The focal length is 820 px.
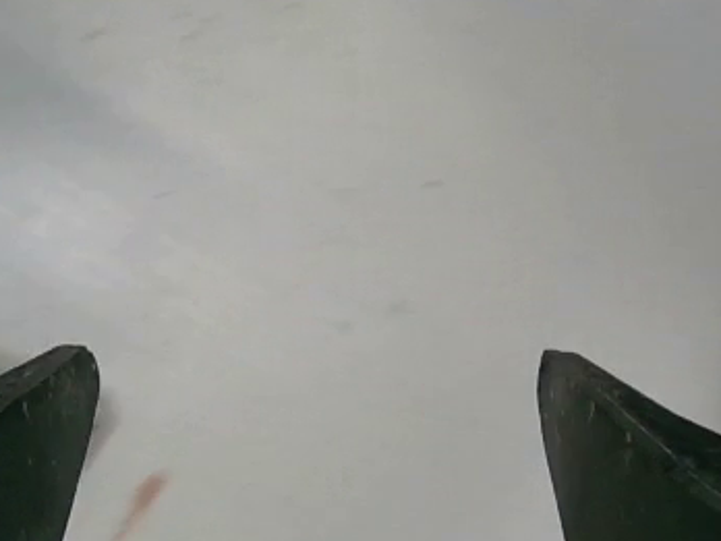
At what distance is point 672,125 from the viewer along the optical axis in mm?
285

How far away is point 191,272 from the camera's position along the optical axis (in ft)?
0.758

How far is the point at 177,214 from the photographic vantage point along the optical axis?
22.2cm

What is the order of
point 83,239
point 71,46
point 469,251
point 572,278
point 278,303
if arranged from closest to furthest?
1. point 71,46
2. point 83,239
3. point 278,303
4. point 469,251
5. point 572,278

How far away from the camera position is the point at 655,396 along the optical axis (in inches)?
13.85

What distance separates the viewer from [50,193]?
0.204 m

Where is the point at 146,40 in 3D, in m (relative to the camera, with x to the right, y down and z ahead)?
(-0.052, -0.056, 0.198)

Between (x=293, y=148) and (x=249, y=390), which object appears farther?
(x=249, y=390)

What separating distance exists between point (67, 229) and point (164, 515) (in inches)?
4.25

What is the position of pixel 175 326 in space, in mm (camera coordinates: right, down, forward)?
(-54, 16, 236)

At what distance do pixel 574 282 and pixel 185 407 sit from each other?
0.480ft

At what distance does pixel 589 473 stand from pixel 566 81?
6.59 inches

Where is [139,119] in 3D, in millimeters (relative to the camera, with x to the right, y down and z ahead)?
(-56, -38, 206)

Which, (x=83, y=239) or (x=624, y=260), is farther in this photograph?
(x=624, y=260)

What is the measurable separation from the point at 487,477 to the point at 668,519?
0.801ft

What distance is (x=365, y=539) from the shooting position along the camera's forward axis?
0.314 m

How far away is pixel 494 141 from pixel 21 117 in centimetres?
13.8

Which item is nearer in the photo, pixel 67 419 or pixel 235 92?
pixel 67 419

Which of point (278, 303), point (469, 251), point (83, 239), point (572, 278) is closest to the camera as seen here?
point (83, 239)

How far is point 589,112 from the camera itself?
26.7 centimetres

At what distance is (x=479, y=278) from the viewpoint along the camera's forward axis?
27.9 cm

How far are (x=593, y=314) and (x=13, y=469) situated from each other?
241 mm

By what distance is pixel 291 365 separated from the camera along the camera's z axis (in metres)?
0.261
